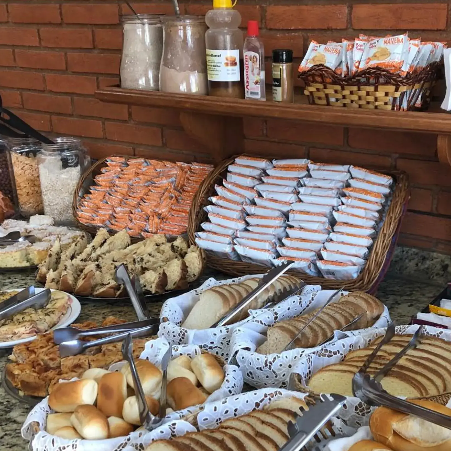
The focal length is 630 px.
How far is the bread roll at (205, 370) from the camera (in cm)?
99.1
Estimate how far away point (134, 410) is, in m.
0.911
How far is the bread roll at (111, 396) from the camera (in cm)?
93.2
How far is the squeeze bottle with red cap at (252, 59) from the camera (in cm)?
135.7
